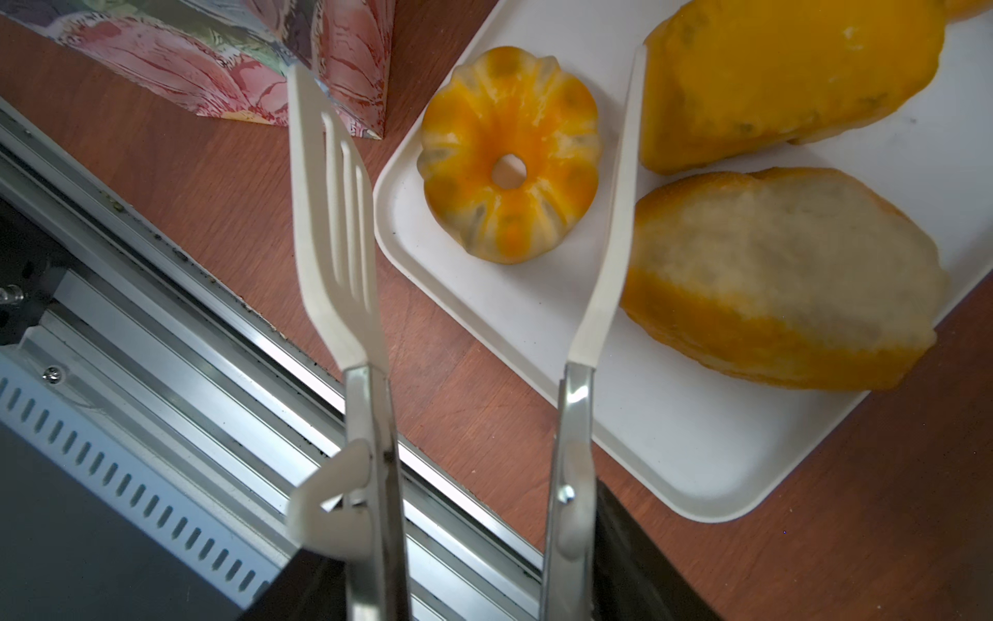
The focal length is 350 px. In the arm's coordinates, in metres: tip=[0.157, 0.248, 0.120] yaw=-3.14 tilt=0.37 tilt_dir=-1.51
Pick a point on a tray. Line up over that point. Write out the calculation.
Tray: at (708, 436)
Spot straight below the gripper: (486, 377)
Gap right in the image ~ 0.129 m
Gap up in the image ~ -0.029 m
Image right, in the arm's axes = (cos(yaw), sin(yaw)) = (cos(-3.14), sin(-3.14)) = (-1.000, -0.002)
Image up, in the arm's axes = (-sin(yaw), cos(yaw)) = (0.002, -1.000)
Move = gap right * image right + gap up * image up = 0.129 * (-1.000, -0.002) + (-0.029) * (0.002, -1.000) = (-0.129, 0.029) m
Target = tip + move = (0.157, 0.248) + (-0.129, 0.029) = (0.028, 0.277) m
Distance to move = sqrt((-0.129)**2 + 0.029**2) = 0.132 m
Lined up before the move (within 0.02 m)? 0.132 >= 0.02, so no
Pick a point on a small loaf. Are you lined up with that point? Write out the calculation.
Small loaf: at (787, 279)
Spot straight below the gripper: (486, 377)
Gap right in the image ~ 0.117 m
Gap up in the image ~ 0.057 m
Image right, in the arm's axes = (cos(yaw), sin(yaw)) = (cos(-3.14), sin(-3.14)) = (-1.000, -0.002)
Image up, in the arm's axes = (-sin(yaw), cos(yaw)) = (0.002, -1.000)
Move = gap right * image right + gap up * image up = 0.117 * (-1.000, -0.002) + 0.057 * (0.002, -1.000) = (-0.117, -0.057) m
Target = tip + move = (0.157, 0.248) + (-0.117, -0.057) = (0.040, 0.191) m
Distance to move = sqrt((-0.117)**2 + (-0.057)**2) = 0.130 m
Lined up (within 0.02 m)? 0.130 >= 0.02, so no
